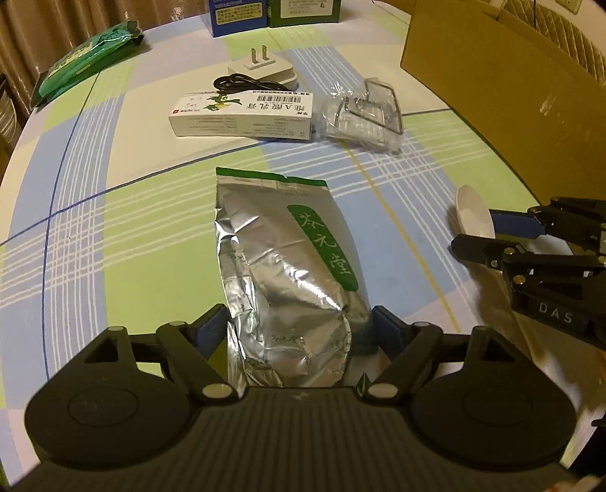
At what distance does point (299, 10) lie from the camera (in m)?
0.343

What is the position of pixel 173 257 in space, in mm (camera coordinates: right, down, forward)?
(-87, 11, 179)

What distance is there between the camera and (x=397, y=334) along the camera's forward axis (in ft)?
0.341

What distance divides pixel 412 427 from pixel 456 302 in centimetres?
14.6

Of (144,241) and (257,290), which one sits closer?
(257,290)

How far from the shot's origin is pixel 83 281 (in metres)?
0.164

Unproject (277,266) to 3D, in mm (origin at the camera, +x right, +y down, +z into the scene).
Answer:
(-10, 11, 123)

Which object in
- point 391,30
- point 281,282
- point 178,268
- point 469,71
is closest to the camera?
point 281,282

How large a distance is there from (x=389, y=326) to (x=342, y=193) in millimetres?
121

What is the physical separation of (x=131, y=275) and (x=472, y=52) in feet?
1.208

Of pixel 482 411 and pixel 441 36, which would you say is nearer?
pixel 482 411

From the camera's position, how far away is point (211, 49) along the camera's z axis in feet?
1.052

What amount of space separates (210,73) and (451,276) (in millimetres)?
332

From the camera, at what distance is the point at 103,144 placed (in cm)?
23.0

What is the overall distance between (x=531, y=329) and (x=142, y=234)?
30.6 cm

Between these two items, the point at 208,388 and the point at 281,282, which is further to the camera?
the point at 281,282

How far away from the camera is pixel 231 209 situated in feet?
0.457

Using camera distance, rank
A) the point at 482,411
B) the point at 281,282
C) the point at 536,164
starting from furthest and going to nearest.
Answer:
the point at 536,164 > the point at 281,282 > the point at 482,411

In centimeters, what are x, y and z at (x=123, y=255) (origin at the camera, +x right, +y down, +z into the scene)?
(-12.9, 1.0, 17.7)

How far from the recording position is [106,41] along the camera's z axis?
279 mm

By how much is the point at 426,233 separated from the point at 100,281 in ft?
0.792

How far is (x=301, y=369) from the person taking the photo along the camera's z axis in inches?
4.25

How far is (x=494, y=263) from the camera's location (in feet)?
0.461
